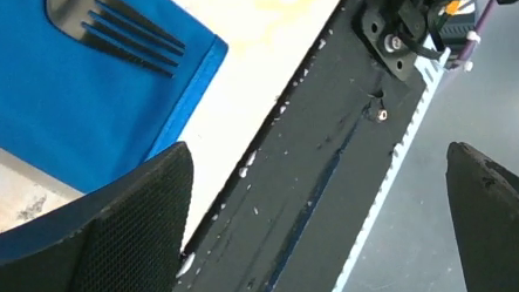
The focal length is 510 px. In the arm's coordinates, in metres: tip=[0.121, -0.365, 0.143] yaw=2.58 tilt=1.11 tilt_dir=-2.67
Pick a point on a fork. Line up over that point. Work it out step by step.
Fork: pixel (89, 13)
Where the gripper would land: (145, 135)
Error right in the image ≈ -0.022 m
Error up in the image ≈ 0.052 m
Image right, in the arm's axes = (cos(yaw), sin(yaw)) = (cos(2.58), sin(2.58)) = (-0.846, 0.533)
Image up, in the arm's axes = (-sin(yaw), cos(yaw)) = (-0.533, -0.846)
Move = error right × image right + error up × image up = -0.022 × (-0.846, 0.533) + 0.052 × (-0.533, -0.846) = (-0.009, -0.056) m
New position = tip + move = (0.121, -0.365) + (-0.009, -0.056) = (0.112, -0.421) m
Length of the move = √((-0.009)² + (-0.056)²) = 0.057 m
Lined up before moving (within 0.02 m)? 0.057 ≥ 0.02, so no
